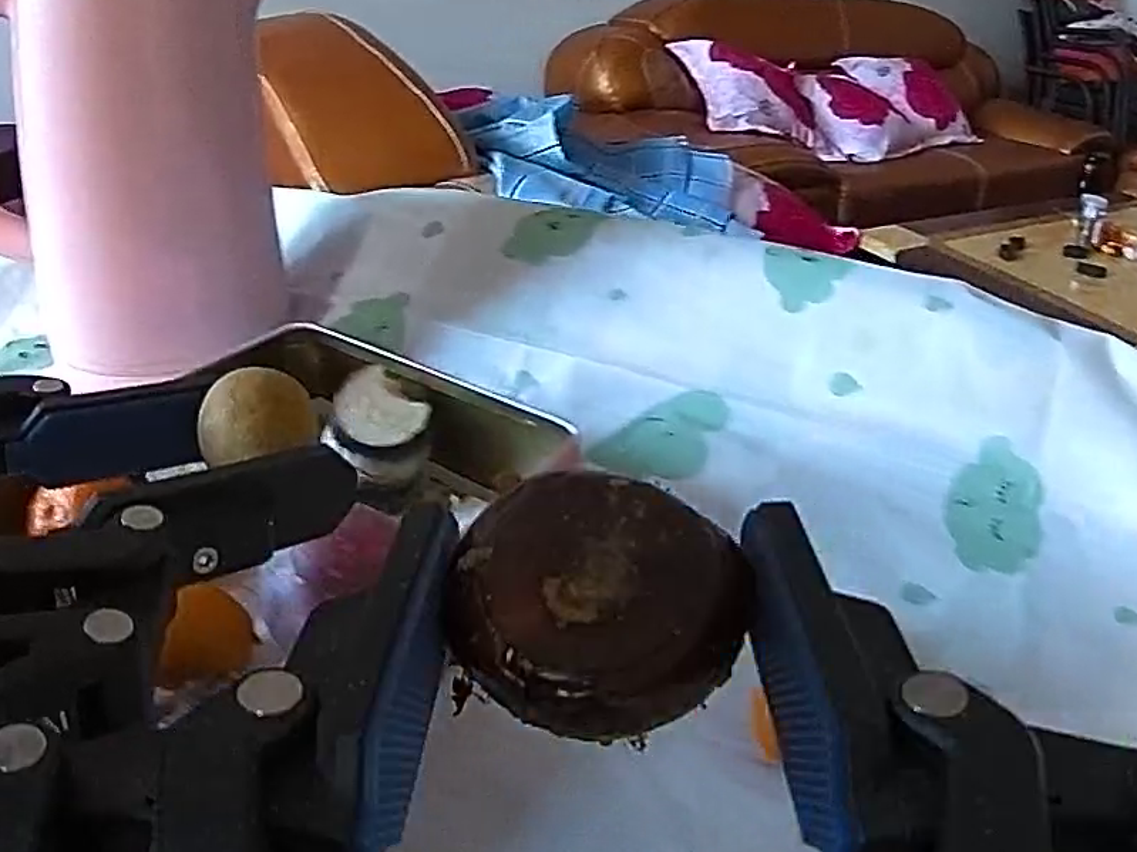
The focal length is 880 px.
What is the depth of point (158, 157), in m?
0.363
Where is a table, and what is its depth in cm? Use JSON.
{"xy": [1011, 674], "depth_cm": 24.5}
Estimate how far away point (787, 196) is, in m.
1.678
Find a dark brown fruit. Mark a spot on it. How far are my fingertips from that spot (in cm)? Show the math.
Where the fingertips would meet: at (600, 541), depth ~ 12.9 cm
Dark brown fruit: at (598, 603), depth ~ 10.2 cm
Forward = object depth - fingertip depth = 10.2 - 12.9 = -2.7 cm
Right of the fingertips ~ -0.1 cm
Down from the fingertips ~ 0.0 cm
Straight-line distance = sqrt(forward**2 + right**2 + down**2) = sqrt((-2.7)**2 + (-0.1)**2 + 0.0**2) = 2.7 cm
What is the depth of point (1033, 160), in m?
2.871
